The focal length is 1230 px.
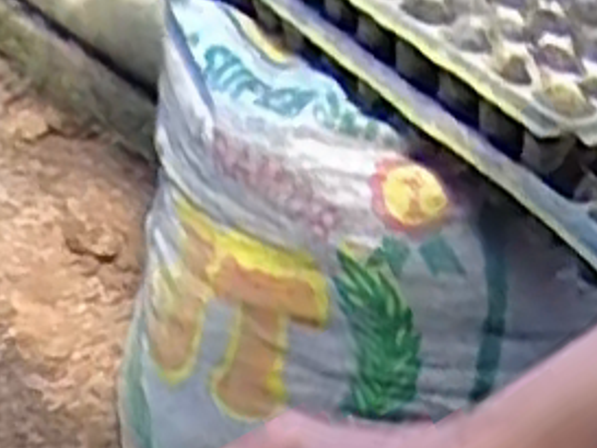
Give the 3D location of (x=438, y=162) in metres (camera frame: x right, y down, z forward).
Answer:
(0.077, -0.034, 0.711)

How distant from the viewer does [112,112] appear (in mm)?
1371

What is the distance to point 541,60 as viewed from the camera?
2.218 ft

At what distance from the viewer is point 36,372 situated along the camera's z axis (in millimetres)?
1045

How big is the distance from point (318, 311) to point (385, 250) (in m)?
0.066

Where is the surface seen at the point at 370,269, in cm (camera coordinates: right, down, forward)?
(4.0, 2.6, 71.7)

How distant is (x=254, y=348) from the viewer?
2.541 feet

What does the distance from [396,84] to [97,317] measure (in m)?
0.525

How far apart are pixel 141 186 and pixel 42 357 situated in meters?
0.314

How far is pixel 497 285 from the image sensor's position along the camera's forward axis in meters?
0.717

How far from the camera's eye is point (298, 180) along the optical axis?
0.711 metres

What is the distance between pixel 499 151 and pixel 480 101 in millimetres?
33

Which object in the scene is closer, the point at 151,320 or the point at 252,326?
the point at 252,326

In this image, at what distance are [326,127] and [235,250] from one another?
0.345 ft

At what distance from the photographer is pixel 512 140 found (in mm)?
657

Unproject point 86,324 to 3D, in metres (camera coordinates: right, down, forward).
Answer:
(-0.195, 0.093, 1.118)

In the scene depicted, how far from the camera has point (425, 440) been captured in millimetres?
471

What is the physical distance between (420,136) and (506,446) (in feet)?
0.942

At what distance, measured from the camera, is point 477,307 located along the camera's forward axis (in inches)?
28.37

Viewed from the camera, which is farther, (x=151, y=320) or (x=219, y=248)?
(x=151, y=320)
